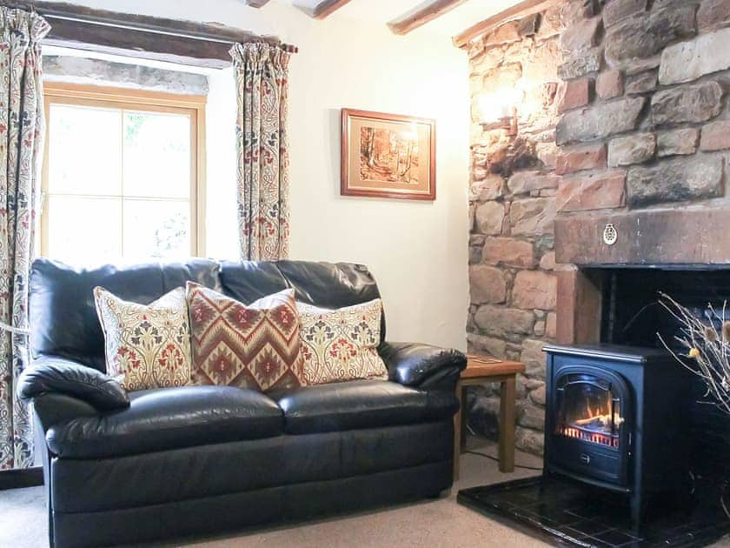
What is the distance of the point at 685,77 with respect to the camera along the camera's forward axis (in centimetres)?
290

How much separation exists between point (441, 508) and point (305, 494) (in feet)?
2.01

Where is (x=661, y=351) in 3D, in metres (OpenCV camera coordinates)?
(1.19, 0.31, 2.87)

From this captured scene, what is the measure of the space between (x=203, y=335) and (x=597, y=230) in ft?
5.95

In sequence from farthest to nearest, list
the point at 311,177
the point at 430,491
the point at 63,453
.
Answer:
the point at 311,177
the point at 430,491
the point at 63,453

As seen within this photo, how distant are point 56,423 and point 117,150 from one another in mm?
1990

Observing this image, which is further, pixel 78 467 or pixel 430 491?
pixel 430 491

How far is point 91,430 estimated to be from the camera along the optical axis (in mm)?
2393

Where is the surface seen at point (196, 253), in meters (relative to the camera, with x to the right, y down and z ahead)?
(-0.97, -0.12, 4.13)

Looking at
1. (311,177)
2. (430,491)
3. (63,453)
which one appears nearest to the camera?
(63,453)

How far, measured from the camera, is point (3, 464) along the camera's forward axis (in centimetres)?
325

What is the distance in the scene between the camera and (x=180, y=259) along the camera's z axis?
3.42 metres

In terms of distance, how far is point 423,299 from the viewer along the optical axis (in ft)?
14.5

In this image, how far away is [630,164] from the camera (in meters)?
3.13

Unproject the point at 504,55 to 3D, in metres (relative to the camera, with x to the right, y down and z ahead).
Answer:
(0.82, -1.28, 4.20)

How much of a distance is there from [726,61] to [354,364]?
1.97 meters

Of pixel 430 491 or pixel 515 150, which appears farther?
pixel 515 150

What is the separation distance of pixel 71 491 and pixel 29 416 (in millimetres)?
1065

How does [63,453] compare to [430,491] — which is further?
[430,491]

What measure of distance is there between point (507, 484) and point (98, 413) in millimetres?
1779

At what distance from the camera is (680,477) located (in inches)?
114

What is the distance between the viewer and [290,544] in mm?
2611

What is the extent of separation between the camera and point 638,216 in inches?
120
